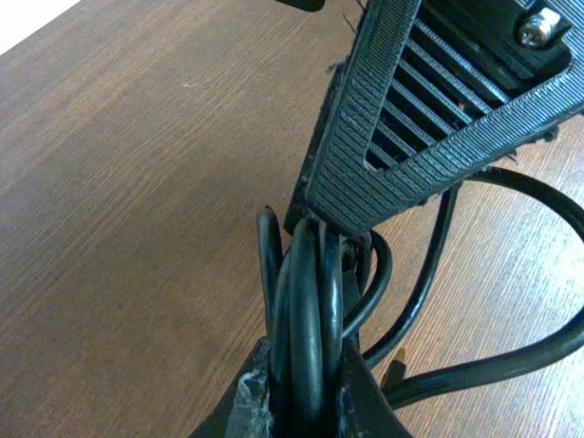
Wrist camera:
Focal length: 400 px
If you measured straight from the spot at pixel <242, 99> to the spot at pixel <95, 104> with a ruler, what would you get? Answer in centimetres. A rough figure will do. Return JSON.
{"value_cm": 14}
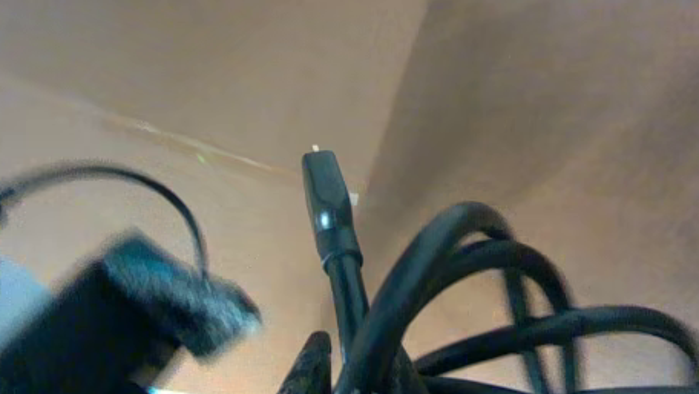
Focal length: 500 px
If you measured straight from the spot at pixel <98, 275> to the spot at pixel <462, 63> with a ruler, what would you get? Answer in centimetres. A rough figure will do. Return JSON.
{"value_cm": 52}
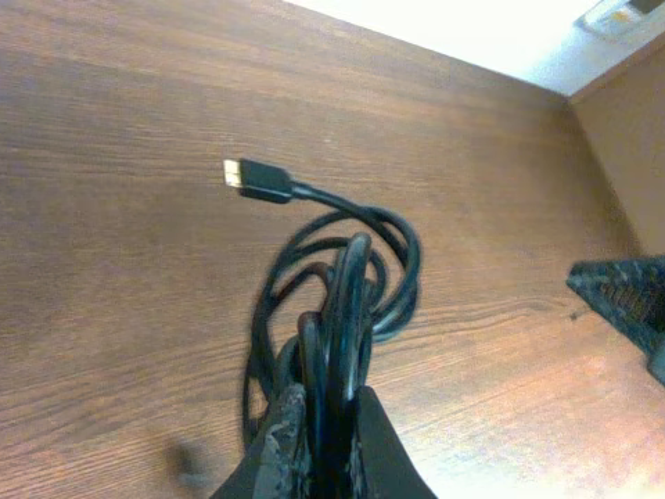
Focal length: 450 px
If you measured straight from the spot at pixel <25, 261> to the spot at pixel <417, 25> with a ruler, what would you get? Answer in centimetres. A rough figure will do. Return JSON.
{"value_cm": 57}
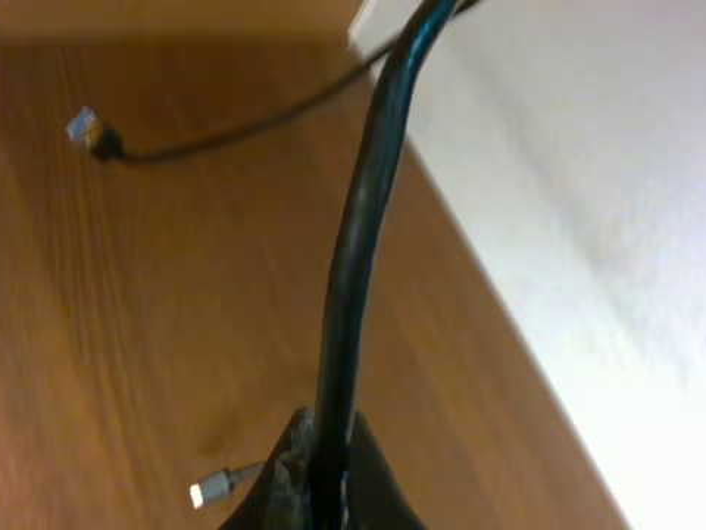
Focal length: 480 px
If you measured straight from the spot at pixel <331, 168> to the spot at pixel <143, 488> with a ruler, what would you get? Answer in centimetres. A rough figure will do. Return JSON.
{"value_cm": 35}
